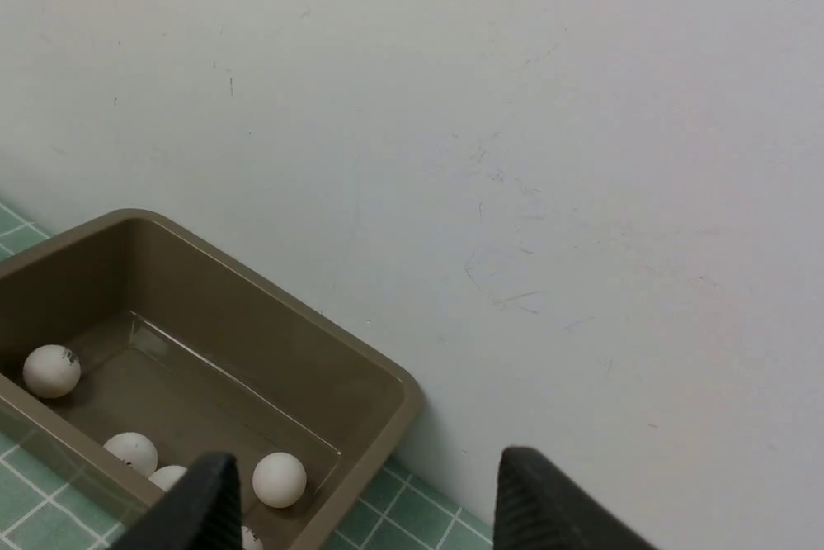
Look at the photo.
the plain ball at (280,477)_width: 4.0 cm.
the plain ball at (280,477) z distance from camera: 55.7 cm.
